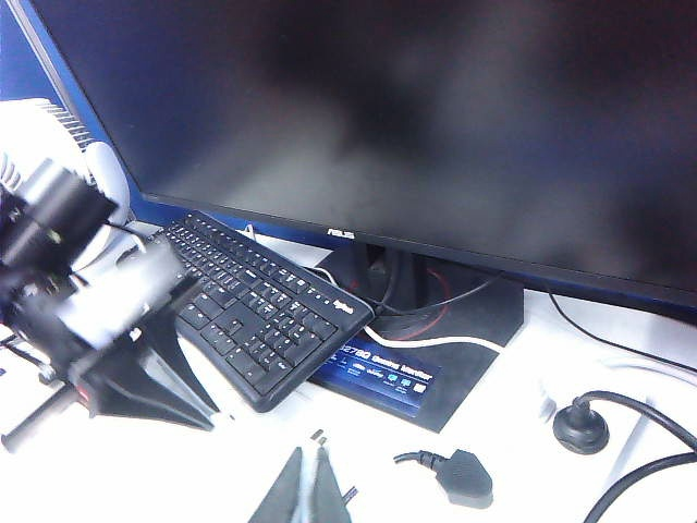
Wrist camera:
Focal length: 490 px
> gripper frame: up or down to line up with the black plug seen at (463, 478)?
Down.
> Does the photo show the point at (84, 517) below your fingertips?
Yes.
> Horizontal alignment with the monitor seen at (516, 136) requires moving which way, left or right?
Right.
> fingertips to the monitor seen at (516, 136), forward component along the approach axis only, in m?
0.228m.
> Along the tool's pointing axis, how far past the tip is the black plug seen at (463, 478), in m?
0.153m.
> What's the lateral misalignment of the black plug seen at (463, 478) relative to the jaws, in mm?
80mm to the right.
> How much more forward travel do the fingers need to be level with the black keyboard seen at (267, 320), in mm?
357mm.
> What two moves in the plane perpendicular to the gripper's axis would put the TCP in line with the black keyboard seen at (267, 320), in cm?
9.3cm to the left; 25.3cm down.
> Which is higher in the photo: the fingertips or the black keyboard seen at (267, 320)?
The black keyboard seen at (267, 320).
